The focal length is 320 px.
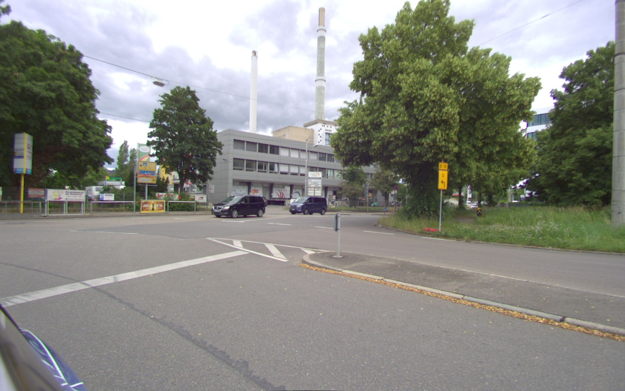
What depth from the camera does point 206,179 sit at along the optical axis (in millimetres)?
32014

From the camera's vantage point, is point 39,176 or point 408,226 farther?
point 39,176

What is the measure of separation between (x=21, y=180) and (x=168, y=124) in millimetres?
11378

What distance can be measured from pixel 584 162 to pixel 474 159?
61.2ft

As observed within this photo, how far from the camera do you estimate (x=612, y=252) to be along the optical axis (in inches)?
404

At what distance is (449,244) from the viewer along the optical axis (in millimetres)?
12063

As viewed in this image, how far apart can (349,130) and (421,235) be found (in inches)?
292

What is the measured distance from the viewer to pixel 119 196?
26471mm

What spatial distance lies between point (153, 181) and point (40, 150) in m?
7.66

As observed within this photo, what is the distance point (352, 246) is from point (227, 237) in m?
4.95

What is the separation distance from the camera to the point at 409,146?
17479 mm

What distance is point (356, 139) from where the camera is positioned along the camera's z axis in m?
19.1

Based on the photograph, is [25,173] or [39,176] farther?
[39,176]

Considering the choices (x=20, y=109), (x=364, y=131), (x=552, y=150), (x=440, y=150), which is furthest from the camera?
(x=552, y=150)

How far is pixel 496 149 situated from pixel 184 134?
88.1 ft

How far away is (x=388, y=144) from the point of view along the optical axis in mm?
19626

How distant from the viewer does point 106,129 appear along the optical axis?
87.7 ft

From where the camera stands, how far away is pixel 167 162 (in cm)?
3399

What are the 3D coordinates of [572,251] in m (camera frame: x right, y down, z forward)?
(8.93, 1.88, 10.95)

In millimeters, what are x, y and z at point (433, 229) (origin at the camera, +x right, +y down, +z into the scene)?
(6180, 1665, 15990)

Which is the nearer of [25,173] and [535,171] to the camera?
[25,173]

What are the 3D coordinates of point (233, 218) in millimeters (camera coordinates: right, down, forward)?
(-5059, 1601, 22190)

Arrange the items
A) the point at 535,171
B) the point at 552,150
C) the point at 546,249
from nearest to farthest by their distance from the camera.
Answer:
the point at 546,249, the point at 552,150, the point at 535,171
